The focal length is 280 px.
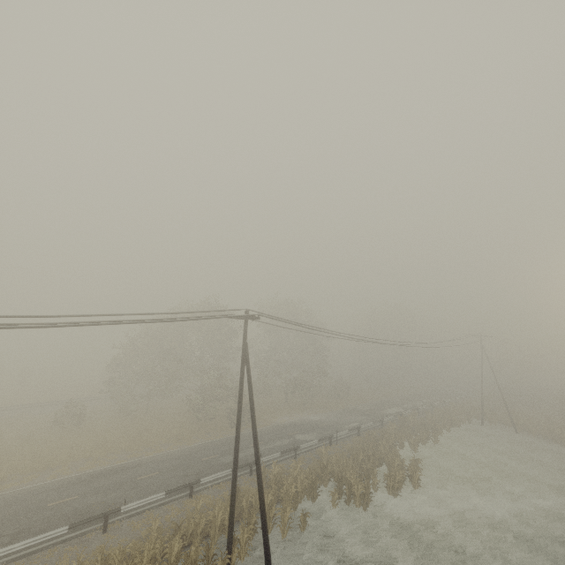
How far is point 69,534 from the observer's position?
1502 cm

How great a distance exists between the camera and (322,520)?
17828 mm

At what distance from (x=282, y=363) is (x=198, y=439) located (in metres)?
16.6

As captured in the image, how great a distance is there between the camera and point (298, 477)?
818 inches

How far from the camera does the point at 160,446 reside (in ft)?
88.4

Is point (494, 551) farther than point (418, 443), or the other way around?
point (418, 443)

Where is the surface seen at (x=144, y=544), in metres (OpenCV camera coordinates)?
(-7.24, 13.71, 14.80)

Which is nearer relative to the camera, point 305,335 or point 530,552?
point 530,552

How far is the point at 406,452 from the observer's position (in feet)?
96.6

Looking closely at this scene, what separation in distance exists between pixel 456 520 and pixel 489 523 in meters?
2.06

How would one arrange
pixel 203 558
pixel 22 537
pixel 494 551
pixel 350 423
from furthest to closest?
pixel 350 423
pixel 494 551
pixel 22 537
pixel 203 558

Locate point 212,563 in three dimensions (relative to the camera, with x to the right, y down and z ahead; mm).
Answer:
(-3356, 13444, 13508)

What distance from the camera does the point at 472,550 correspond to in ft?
52.5

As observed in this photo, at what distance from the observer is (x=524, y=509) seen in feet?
66.0

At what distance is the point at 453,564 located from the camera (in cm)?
1491

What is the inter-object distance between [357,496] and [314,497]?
2.93 m

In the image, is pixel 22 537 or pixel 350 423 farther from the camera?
pixel 350 423

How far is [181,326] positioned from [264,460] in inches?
754

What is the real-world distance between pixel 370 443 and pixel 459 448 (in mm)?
12599

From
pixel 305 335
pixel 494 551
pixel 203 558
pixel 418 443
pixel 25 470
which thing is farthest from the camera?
pixel 305 335
